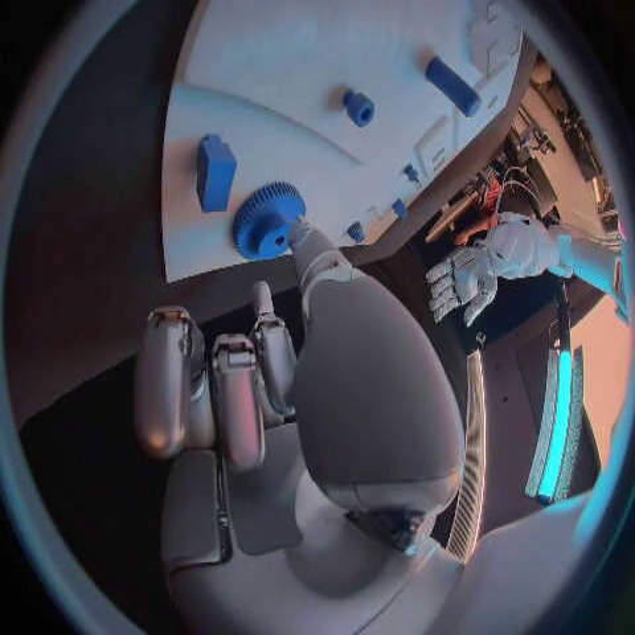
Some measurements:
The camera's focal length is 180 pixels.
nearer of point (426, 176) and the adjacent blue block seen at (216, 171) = the adjacent blue block seen at (216, 171)
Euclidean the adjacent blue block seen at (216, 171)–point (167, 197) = 4.1 centimetres
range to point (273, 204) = 11.1 centimetres
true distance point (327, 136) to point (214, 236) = 9.4 centimetres
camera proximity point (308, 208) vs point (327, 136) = point (327, 136)
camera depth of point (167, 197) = 6.8 centimetres
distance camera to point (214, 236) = 11.5 centimetres
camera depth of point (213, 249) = 12.5 centimetres
